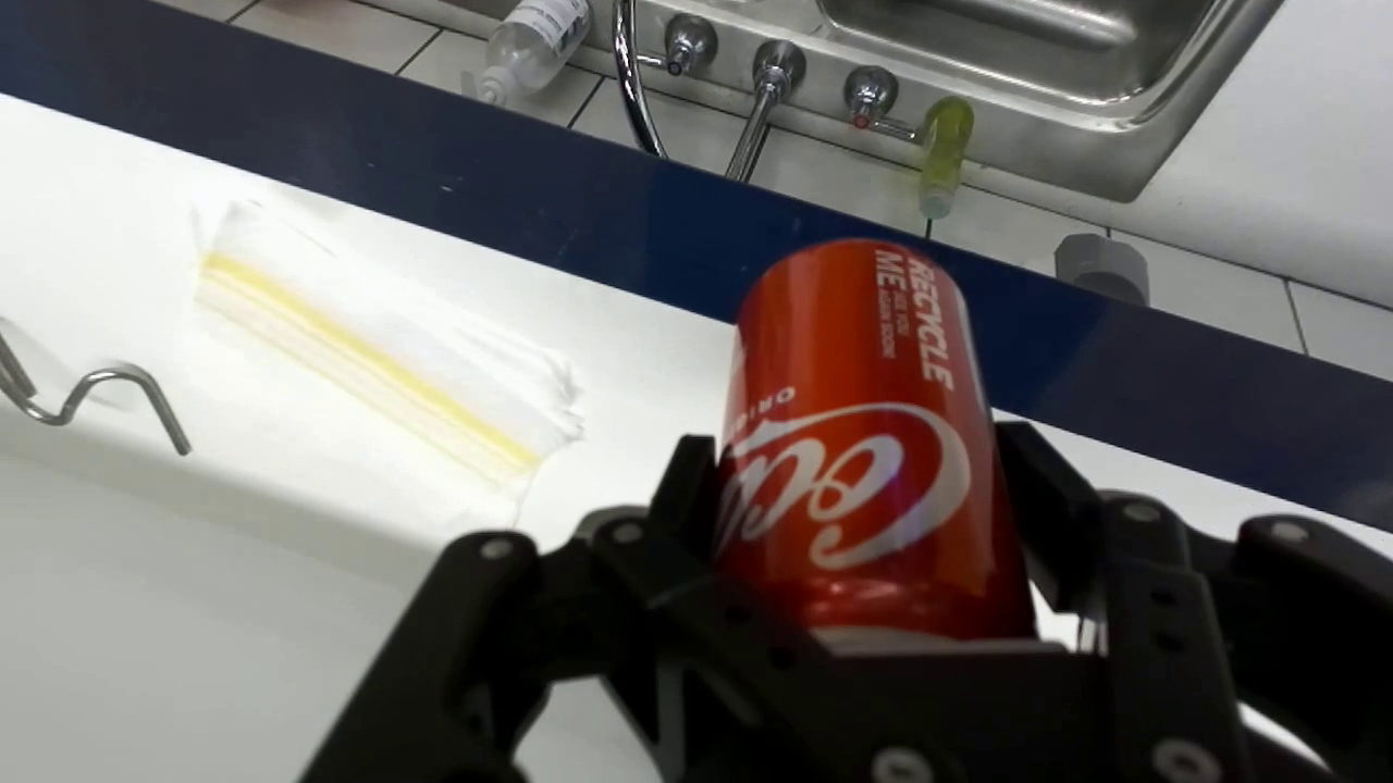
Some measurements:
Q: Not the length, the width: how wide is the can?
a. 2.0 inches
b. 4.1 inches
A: a. 2.0 inches
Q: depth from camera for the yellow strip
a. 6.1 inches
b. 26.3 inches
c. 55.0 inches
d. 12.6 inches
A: d. 12.6 inches
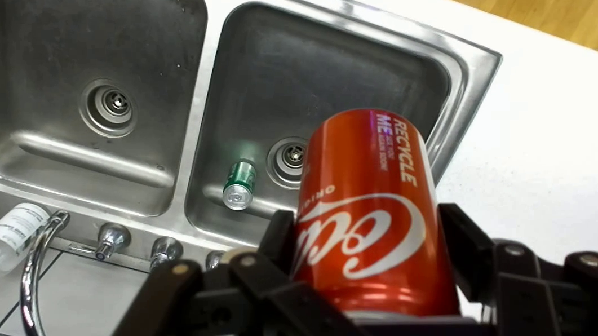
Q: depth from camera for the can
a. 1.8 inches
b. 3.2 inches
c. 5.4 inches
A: c. 5.4 inches
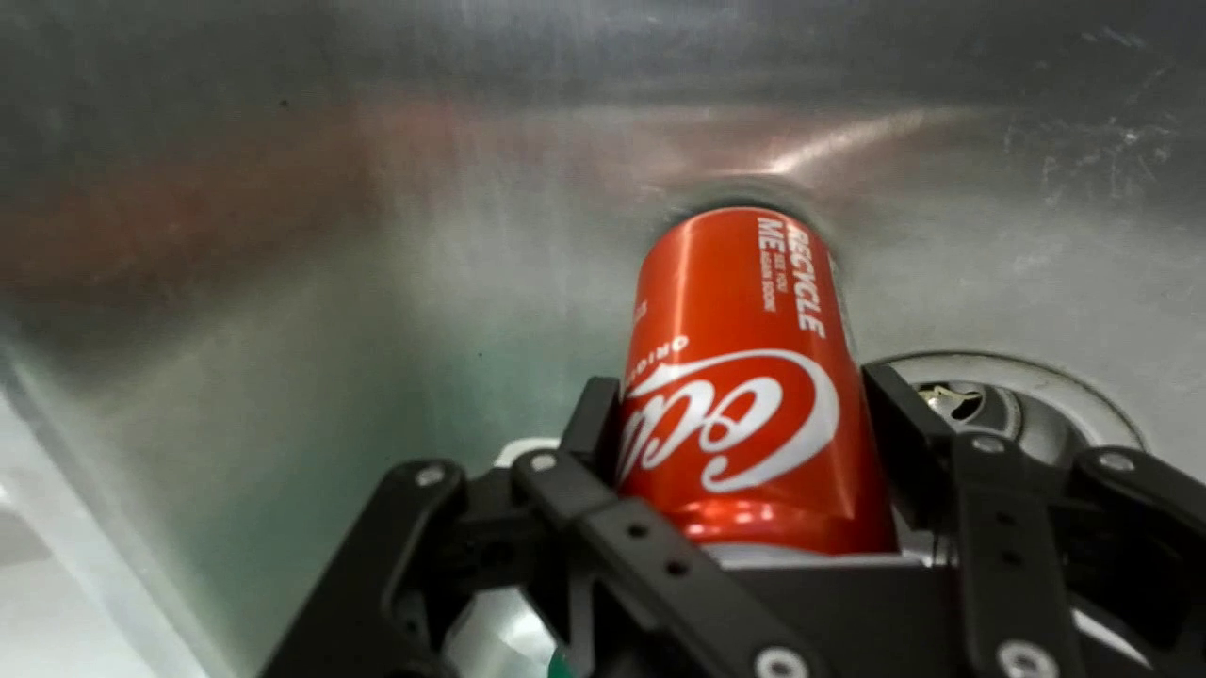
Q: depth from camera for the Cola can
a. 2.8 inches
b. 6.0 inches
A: b. 6.0 inches
